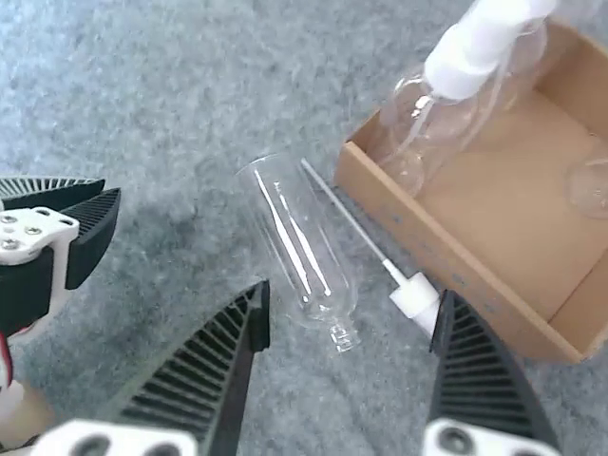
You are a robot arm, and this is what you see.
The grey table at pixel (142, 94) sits 0.311 metres from the camera.
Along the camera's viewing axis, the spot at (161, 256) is 0.275 metres out.
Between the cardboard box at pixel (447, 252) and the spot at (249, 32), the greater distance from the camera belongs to the spot at (249, 32).
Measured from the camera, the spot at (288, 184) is 0.295 metres away.
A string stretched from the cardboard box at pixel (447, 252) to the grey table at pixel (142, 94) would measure 0.238 metres.
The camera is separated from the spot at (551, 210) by 0.300 metres.
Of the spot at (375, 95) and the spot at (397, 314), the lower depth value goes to the spot at (397, 314).
